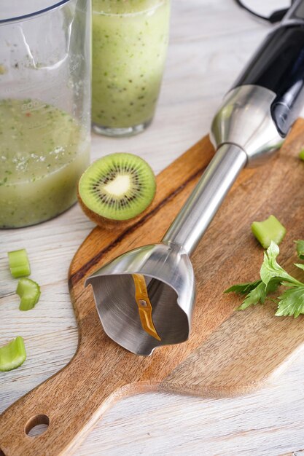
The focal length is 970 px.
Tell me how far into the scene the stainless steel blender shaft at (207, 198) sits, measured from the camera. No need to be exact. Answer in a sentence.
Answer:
In this image, the depth of the stainless steel blender shaft at (207, 198) is roughly 67 cm.
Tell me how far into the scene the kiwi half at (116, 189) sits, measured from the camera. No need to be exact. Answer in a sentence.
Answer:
In this image, the depth of the kiwi half at (116, 189) is roughly 71 cm.
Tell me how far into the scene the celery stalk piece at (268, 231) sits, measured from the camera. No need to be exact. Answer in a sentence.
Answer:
In this image, the depth of the celery stalk piece at (268, 231) is roughly 70 cm.
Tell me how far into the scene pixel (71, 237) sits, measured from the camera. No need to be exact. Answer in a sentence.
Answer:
In this image, the depth of pixel (71, 237) is roughly 72 cm.
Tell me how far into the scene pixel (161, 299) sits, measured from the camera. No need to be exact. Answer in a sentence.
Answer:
In this image, the depth of pixel (161, 299) is roughly 64 cm.
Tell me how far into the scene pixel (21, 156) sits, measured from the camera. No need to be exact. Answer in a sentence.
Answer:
In this image, the depth of pixel (21, 156) is roughly 67 cm.
